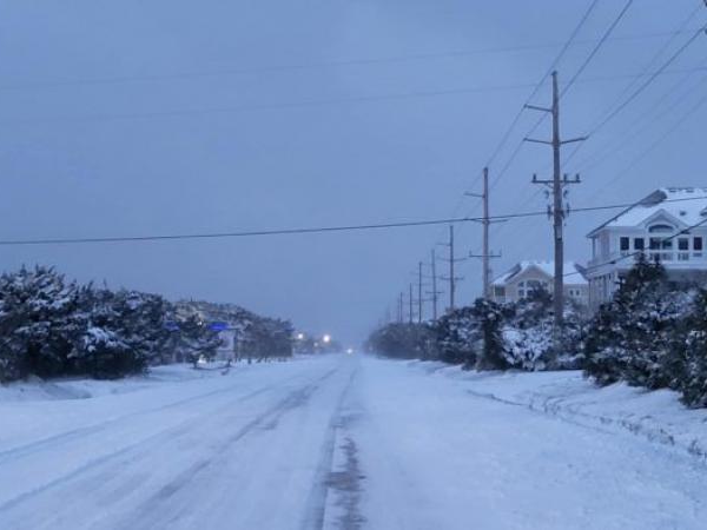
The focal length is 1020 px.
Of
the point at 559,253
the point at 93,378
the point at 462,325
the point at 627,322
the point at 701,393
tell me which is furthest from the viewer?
the point at 462,325

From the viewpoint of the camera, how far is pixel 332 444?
18116 millimetres

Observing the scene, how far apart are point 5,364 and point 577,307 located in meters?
27.7

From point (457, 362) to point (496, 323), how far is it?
65.1ft

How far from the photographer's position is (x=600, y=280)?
67.9m

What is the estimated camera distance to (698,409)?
18235 millimetres

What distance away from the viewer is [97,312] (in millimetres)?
46560

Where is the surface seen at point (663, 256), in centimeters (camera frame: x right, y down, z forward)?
(1898, -54, 6189)

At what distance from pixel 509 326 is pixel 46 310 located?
65.0 ft

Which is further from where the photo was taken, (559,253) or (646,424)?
(559,253)

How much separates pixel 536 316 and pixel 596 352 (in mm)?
17909

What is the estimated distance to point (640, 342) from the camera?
2378 centimetres

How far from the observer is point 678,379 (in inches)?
783

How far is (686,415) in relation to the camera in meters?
18.0

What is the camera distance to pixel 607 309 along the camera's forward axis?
28.2 metres

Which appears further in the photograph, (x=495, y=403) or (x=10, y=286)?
(x=10, y=286)

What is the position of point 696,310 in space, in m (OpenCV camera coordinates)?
(6.35, 0.84, 18.72)

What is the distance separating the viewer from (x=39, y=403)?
31815mm

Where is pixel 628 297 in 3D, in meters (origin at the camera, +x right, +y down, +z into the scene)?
(7.34, 0.86, 27.03)

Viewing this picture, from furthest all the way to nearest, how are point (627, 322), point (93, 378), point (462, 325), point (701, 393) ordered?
point (462, 325), point (93, 378), point (627, 322), point (701, 393)

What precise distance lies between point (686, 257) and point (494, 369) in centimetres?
2057

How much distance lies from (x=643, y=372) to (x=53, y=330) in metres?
24.6

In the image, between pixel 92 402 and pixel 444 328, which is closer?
pixel 92 402
